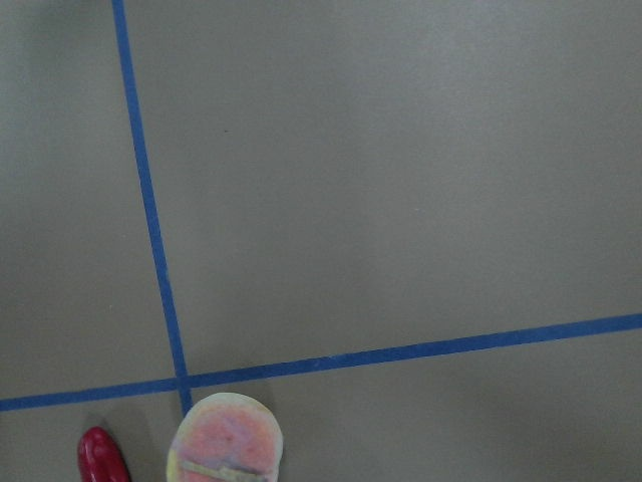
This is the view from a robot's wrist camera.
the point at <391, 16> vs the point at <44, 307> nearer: point at <391, 16>
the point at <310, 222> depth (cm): 35
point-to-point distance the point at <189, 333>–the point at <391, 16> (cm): 29
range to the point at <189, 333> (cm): 37
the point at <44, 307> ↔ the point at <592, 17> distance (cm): 47
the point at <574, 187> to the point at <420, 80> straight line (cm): 13
